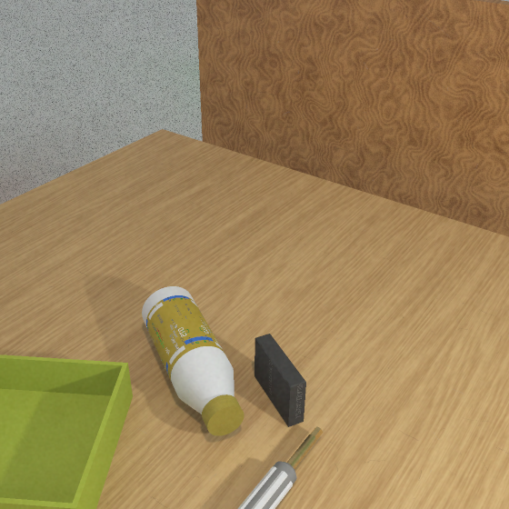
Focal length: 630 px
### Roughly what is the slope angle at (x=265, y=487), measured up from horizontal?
7°

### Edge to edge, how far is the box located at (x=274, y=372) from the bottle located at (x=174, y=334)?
0.9 in

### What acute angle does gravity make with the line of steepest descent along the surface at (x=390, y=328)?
90°

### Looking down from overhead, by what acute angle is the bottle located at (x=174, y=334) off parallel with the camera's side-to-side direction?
66°

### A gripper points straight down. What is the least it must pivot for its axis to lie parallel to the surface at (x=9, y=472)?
90°

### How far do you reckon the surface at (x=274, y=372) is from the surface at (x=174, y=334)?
3.6 in

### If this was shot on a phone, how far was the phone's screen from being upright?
34°

